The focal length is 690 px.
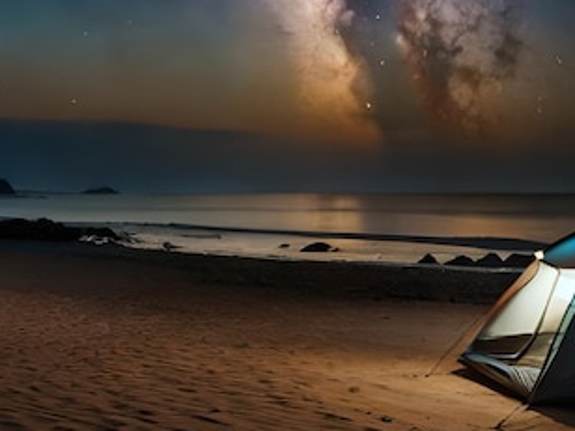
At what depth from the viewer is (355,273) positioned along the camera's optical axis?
2328 cm

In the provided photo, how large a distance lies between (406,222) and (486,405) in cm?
5587

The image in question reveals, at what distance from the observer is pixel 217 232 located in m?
48.8

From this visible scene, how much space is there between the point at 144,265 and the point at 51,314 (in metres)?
10.00

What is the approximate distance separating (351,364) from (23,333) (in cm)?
566

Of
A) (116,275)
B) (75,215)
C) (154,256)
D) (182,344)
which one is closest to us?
(182,344)

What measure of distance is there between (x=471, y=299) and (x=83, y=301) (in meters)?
9.83

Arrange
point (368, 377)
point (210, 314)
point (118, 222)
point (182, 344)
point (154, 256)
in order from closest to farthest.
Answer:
point (368, 377) < point (182, 344) < point (210, 314) < point (154, 256) < point (118, 222)

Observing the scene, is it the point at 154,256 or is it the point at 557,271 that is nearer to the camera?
the point at 557,271

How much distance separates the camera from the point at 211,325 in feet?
44.3

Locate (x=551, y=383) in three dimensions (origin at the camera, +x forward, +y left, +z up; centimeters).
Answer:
(759, -290, -184)

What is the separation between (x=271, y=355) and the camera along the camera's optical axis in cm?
1064

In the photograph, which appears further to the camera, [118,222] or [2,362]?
[118,222]

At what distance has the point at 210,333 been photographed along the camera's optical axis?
12.6m

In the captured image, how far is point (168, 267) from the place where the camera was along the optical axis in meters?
23.9

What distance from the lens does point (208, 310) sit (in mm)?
15446

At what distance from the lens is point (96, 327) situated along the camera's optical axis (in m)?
12.8

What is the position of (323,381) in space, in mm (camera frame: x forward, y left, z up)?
(8800, -464, -2085)

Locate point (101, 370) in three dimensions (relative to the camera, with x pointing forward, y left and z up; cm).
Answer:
(904, 237, -198)

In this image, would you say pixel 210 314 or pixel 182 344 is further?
pixel 210 314

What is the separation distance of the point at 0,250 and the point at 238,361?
67.0 feet

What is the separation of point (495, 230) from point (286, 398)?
166 feet

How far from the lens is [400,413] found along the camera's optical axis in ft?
23.9
